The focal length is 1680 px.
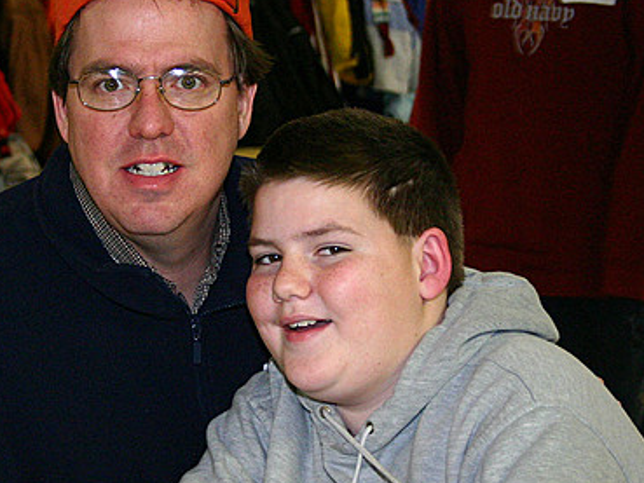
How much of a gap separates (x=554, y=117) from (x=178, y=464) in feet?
5.27

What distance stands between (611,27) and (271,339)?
5.77 feet

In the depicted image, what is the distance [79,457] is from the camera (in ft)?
6.33

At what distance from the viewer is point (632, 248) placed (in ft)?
10.7

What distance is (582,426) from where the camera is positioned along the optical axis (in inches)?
63.0

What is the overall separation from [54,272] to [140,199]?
137 millimetres

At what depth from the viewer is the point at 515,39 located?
3430 millimetres

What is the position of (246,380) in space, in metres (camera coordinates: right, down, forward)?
(-0.09, 0.17, 2.05)

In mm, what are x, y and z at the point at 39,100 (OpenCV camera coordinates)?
(-1366, -683, 8090)

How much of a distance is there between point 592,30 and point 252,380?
164 cm

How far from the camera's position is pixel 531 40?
11.2 feet

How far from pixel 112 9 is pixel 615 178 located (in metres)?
1.61

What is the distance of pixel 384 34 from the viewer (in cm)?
939

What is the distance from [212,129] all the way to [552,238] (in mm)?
1520

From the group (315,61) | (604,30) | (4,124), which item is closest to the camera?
(604,30)

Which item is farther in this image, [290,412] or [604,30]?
[604,30]

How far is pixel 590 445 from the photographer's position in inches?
62.4

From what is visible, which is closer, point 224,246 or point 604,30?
point 224,246

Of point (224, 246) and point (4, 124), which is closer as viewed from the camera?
point (224, 246)

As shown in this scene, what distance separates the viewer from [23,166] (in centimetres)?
780

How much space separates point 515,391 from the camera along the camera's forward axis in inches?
64.3

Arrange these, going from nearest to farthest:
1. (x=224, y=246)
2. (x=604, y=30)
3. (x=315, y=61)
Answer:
(x=224, y=246), (x=604, y=30), (x=315, y=61)

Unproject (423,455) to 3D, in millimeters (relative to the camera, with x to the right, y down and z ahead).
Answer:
(101, 214, 1689)
